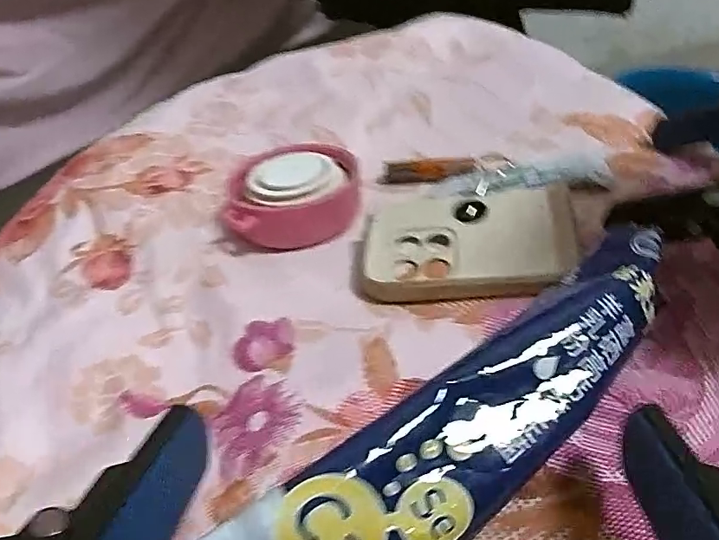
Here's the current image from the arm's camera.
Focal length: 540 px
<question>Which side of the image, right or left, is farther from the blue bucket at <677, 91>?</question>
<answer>Left.</answer>
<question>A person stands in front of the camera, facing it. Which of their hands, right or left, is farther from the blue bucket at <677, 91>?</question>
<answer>Right.</answer>
